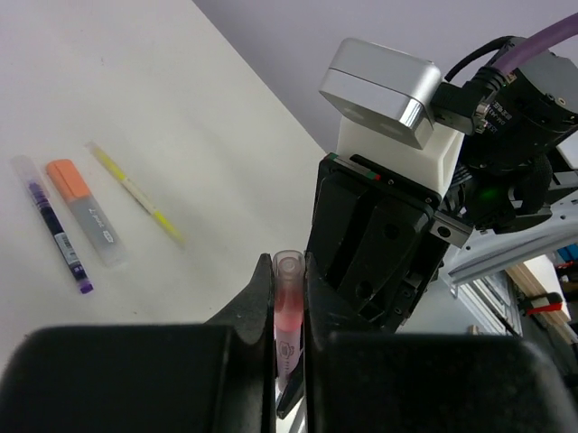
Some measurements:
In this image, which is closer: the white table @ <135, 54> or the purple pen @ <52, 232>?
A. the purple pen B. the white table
A
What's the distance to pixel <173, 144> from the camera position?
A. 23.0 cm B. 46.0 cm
B
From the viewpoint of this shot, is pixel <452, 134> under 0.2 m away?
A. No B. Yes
B
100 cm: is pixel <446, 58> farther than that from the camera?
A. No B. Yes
A
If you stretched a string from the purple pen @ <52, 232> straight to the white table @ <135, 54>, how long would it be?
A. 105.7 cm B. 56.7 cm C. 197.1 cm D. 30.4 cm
D
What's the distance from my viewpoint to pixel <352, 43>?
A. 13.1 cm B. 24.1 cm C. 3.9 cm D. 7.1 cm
A
